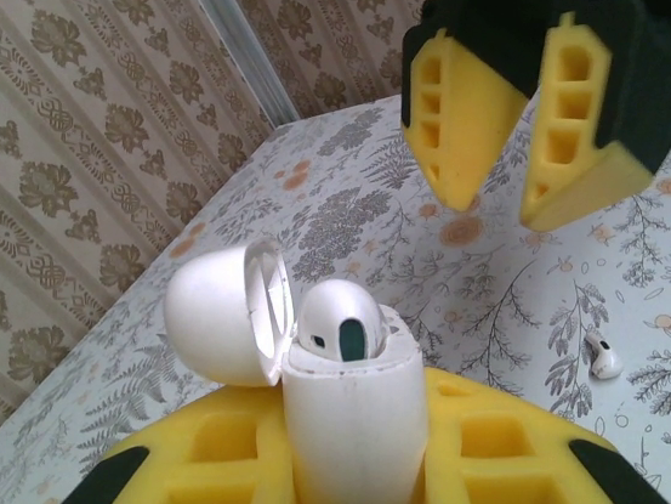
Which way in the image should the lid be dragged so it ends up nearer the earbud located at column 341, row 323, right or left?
right

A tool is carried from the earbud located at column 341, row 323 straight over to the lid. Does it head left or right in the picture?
left

